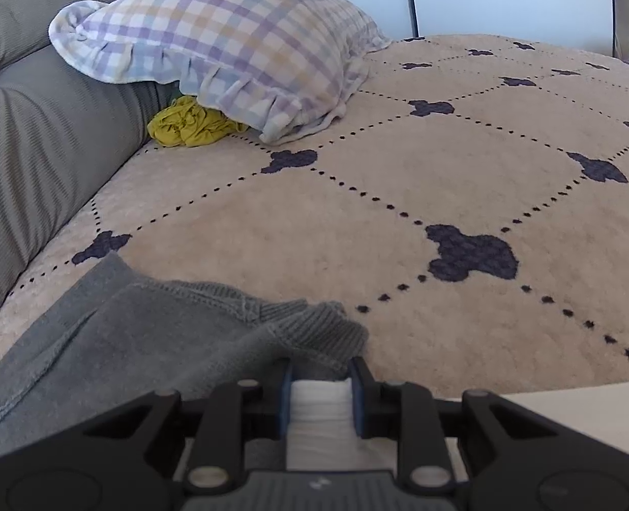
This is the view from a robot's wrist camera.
State how much farther from the camera point (168, 161) is than point (529, 168). A rough figure will do. 162 millimeters.
distance camera point (499, 122)
A rough figure will do. 393 millimeters.
Roughly how much farther back than point (133, 376) is point (367, 46)? A rough figure will do. 642 millimeters.
What's the difference between how far point (208, 39) is and how far point (620, 362) is from the camera? A rough figure will do. 268 millimeters.
Not the pixel distance, the real one: how far is point (208, 39) from point (168, 161)? A rough figure will do. 168 millimeters.
Distance from point (529, 168) to point (133, 376)? A rough figure will do. 347 millimeters.
